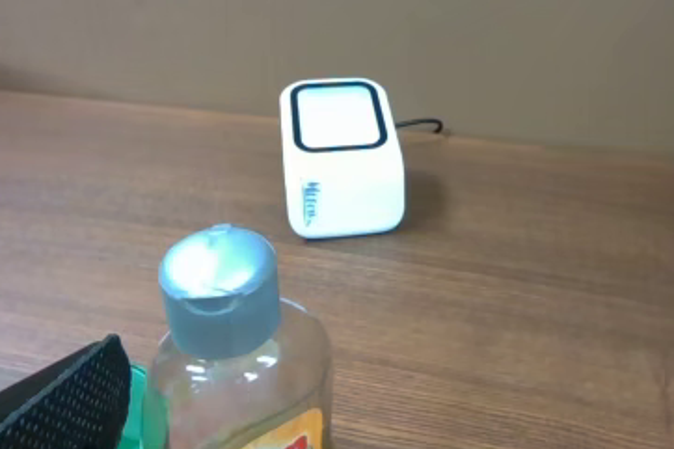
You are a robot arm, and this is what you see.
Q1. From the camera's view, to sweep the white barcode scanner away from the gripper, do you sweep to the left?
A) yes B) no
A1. A) yes

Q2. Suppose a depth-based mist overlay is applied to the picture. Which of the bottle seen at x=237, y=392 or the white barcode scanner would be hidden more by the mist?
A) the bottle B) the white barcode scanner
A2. B) the white barcode scanner

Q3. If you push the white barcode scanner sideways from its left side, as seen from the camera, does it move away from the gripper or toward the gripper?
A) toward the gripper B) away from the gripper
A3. A) toward the gripper

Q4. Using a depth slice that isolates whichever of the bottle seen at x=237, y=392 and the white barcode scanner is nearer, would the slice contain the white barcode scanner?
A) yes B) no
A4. B) no

